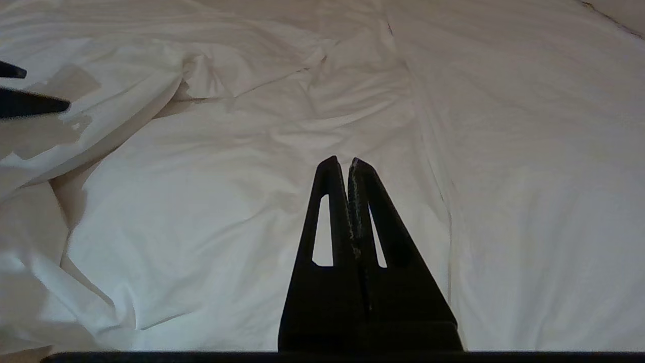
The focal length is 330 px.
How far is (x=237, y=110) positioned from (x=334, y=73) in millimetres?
220

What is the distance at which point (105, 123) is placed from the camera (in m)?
0.390

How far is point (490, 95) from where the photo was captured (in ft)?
1.466

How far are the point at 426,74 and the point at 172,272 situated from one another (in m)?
0.459

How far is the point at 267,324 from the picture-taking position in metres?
0.352

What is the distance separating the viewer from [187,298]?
1.166 feet

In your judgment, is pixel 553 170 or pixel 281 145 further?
pixel 281 145

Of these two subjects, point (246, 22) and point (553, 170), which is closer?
point (553, 170)

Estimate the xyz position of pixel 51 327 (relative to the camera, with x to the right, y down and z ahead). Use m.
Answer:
(-0.279, 0.150, 0.332)

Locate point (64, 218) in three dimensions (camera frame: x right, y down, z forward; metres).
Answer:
(-0.299, 0.043, 0.376)

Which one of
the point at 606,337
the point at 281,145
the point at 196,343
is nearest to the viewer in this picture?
the point at 606,337

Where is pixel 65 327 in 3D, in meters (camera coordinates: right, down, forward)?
(-0.267, 0.151, 0.335)

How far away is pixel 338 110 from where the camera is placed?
1.663 ft

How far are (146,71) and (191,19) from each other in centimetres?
32.7

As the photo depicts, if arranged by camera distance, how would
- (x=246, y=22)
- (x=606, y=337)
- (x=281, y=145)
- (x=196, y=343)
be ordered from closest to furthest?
1. (x=606, y=337)
2. (x=196, y=343)
3. (x=281, y=145)
4. (x=246, y=22)

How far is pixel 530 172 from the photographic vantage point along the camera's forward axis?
1.176 feet

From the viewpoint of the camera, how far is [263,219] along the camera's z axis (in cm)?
36.8

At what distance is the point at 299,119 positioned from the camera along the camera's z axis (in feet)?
1.591

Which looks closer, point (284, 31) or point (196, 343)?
point (196, 343)

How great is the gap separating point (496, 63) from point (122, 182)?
1.782 feet

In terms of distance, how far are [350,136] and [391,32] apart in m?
0.394

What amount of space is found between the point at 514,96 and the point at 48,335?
2.015 ft

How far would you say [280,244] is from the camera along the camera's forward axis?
0.363 m
